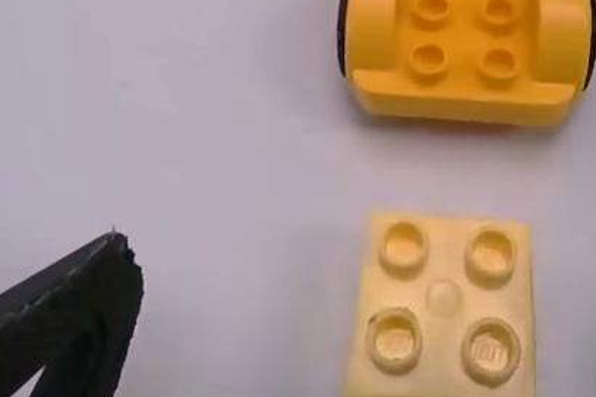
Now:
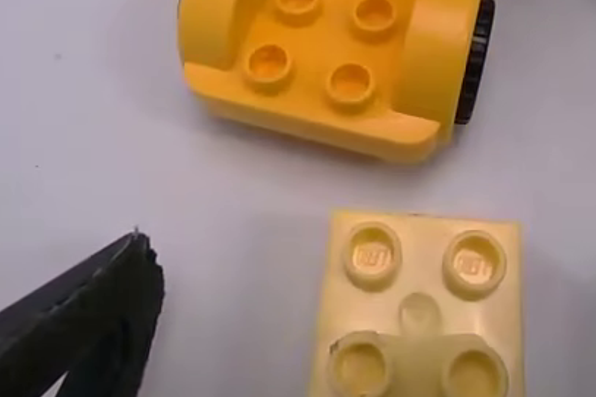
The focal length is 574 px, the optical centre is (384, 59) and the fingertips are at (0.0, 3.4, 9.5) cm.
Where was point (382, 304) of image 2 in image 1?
[412, 288]
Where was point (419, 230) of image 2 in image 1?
[443, 227]
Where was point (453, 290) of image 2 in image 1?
[473, 278]
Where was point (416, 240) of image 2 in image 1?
[441, 235]
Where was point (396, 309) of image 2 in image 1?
[424, 293]
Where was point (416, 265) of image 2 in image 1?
[441, 256]
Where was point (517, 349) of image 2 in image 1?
[529, 329]
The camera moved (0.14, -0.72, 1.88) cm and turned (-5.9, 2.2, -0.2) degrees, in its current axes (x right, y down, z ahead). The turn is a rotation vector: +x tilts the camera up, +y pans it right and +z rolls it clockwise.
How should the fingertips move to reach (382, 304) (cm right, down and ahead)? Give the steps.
Same point in image 1: (412, 288)
Lens distortion: small
With the camera's turn undone = (412, 288) rotated by (5.9, -2.2, 0.2) degrees = (389, 222)
Shift in y = 222 − 304 = -82 px
Pixels from centre = 222 − 59 = 163 px
Depth = (focal length × move down − pixels from centre × move ahead) / shift = (574 × (-0.72) − 163 × 1.88) / (-82) = (-413.28 − 306.44) / (-82) = -719.72 / (-82) = 8.8 cm
Right of the camera = (x − centre x) × depth / focal length = (382 − 384) × 8.8 / 574 = 0.0 cm
Down from the camera = (y − centre y) × depth / focal length = (304 − 59) × 8.8 / 574 = 3.8 cm
From the fingertips = (right, down, depth) − fingertips = (0.0, 3.8, 8.8) − (0.0, 3.4, 9.5) = (0.0, 0.4, -0.7) cm
Is that point where the fingertips would close? yes
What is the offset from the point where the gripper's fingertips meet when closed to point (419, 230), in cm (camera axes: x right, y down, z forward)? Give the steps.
Same point in image 1: (443, 227)
Lens distortion: small
With the camera's turn undone = (443, 227) rotated by (5.9, -2.2, 0.2) degrees = (419, 164)
Shift in y = 164 − 230 = -66 px
Pixels from centre = 164 − 59 = 105 px
Depth = (focal length × move down − pixels from centre × move ahead) / shift = (574 × (-0.72) − 105 × 1.88) / (-66) = (-413.28 − 197.4) / (-66) = -610.68 / (-66) = 9.3 cm
Right of the camera = (x − centre x) × depth / focal length = (419 − 384) × 9.3 / 574 = 0.6 cm
Down from the camera = (y − centre y) × depth / focal length = (230 − 59) × 9.3 / 574 = 2.8 cm
From the fingertips = (right, down, depth) − fingertips = (0.6, 2.8, 9.3) − (0.0, 3.4, 9.5) = (0.6, -0.6, -0.2) cm
Is that point where the fingertips would close? yes
